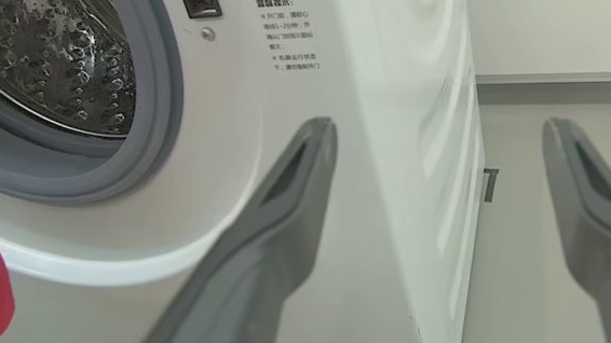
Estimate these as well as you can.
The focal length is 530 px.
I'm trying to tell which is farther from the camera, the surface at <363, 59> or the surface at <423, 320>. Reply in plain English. In this photo, of the surface at <363, 59> and the surface at <423, 320>, the more distant one is the surface at <423, 320>.
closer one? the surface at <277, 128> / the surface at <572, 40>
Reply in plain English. Of the surface at <277, 128> and the surface at <572, 40>, the camera is closer to the surface at <277, 128>.
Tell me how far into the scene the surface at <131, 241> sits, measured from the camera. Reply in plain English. The camera is separated from the surface at <131, 241> by 487 mm.
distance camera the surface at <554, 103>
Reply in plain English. The depth of the surface at <554, 103> is 900 mm.
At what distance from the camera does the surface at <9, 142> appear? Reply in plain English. In this image, the depth of the surface at <9, 142> is roughly 518 mm.
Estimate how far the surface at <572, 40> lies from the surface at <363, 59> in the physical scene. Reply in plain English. Straight-line distance, the surface at <363, 59> to the surface at <572, 40>: 664 mm.
